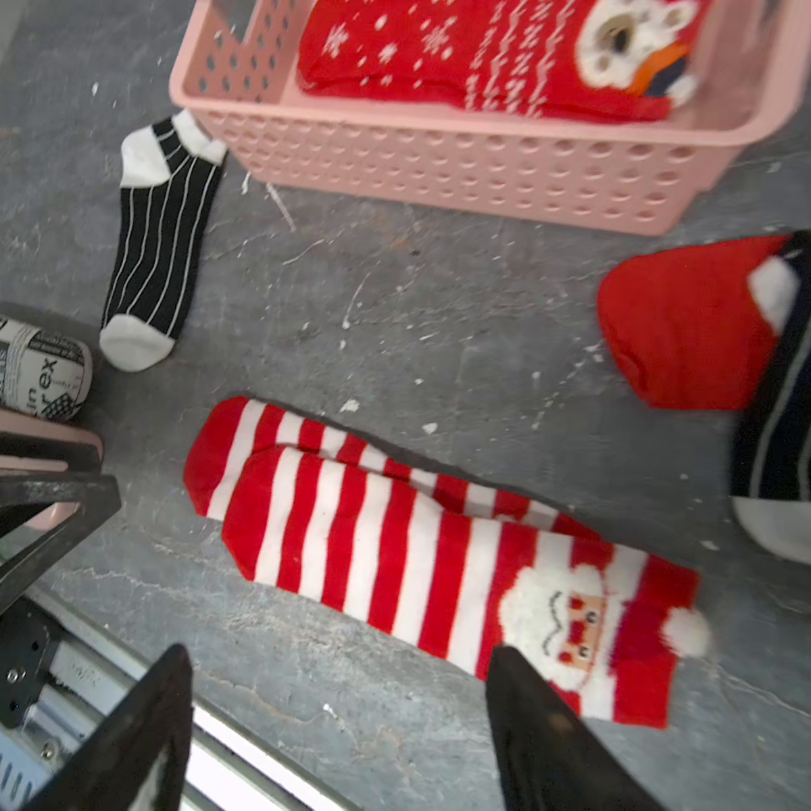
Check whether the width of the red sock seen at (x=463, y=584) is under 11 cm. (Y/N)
Y
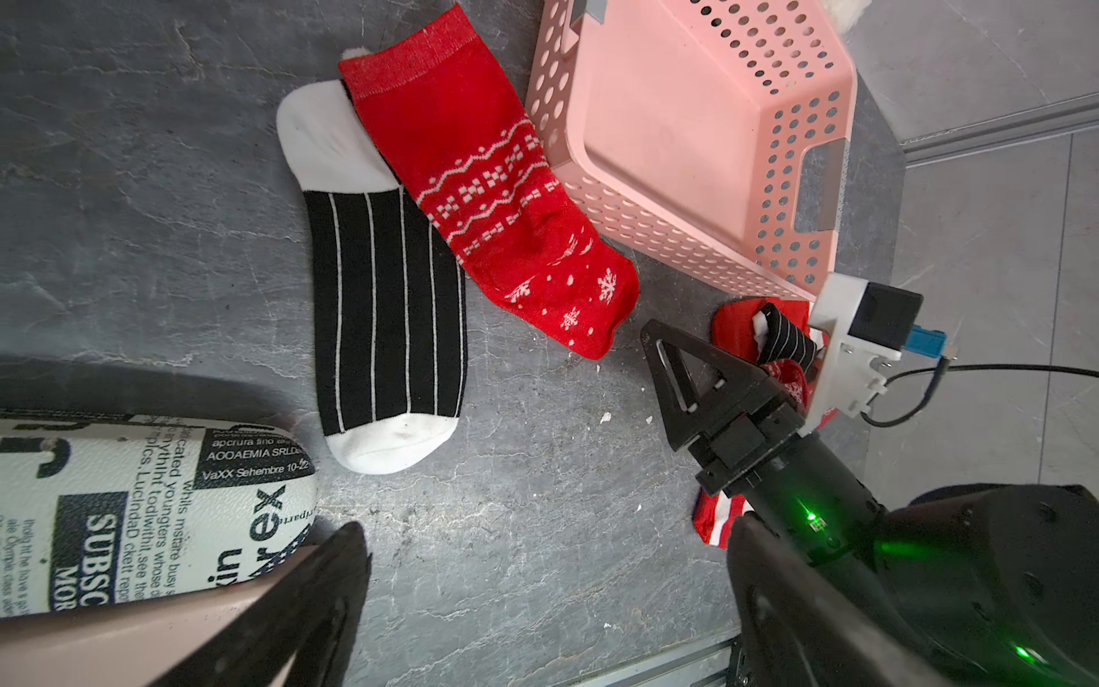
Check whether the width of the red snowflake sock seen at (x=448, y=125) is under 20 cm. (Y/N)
Y
